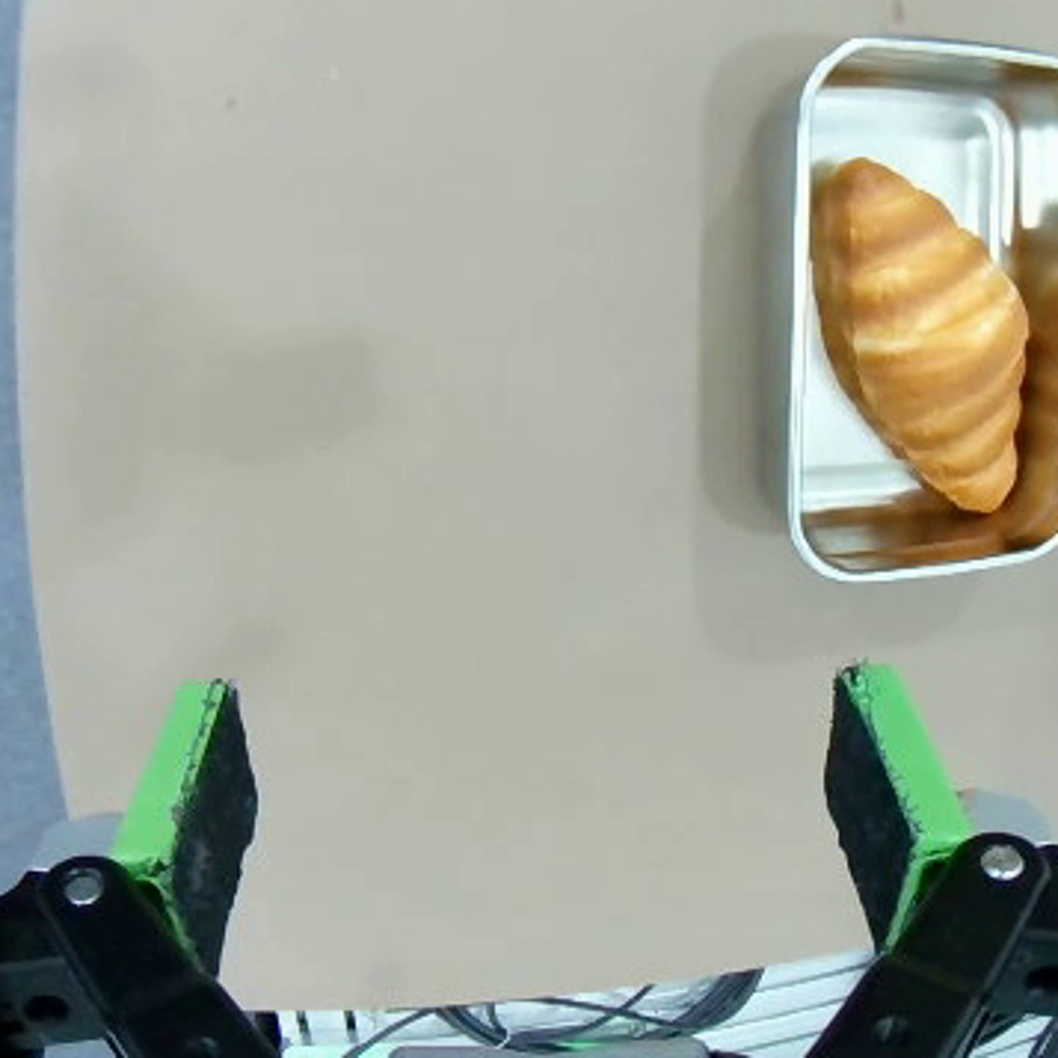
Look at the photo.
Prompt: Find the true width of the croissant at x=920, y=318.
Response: 2.9 inches

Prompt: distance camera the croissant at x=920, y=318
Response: 14.3 inches

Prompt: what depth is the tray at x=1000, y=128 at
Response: 15.9 inches

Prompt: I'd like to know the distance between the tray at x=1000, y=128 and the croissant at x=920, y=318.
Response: 4.1 inches

